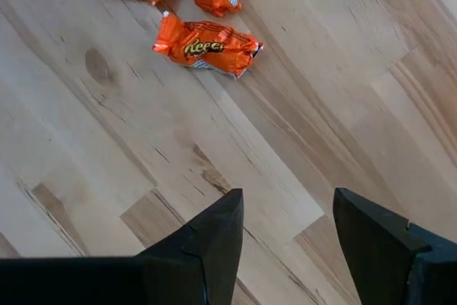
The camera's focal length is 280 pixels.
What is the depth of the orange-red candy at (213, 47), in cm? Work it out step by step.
Real size ~ 7.0 cm
Endpoints: (159, 32), (252, 59)
Size in the image = sqrt((252 - 159)**2 + (59 - 32)**2) = 97 px
Distance = focal length * real size / size in the image = 280 * 7.0 / 97 = 20.2 cm
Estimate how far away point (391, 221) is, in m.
0.075
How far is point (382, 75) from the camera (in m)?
0.207
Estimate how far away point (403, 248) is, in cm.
6.1
